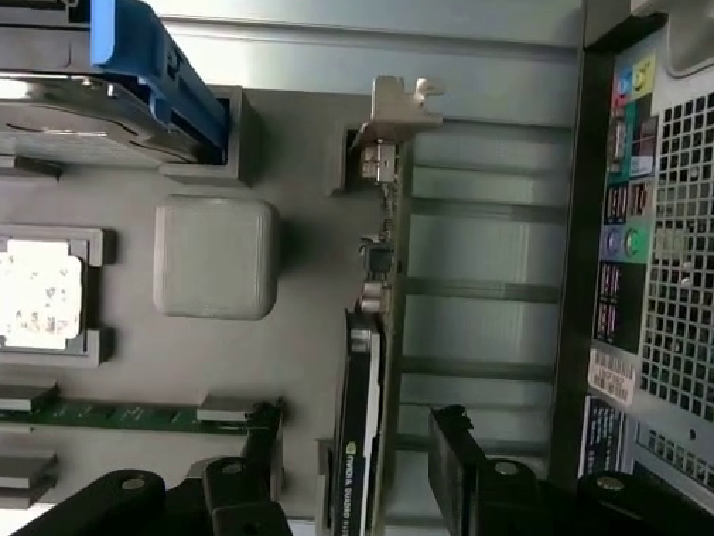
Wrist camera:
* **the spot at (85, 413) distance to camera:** 25 cm
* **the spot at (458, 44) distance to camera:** 27 cm
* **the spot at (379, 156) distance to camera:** 19 cm
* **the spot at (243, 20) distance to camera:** 27 cm
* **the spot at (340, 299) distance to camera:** 27 cm
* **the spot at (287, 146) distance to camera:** 27 cm
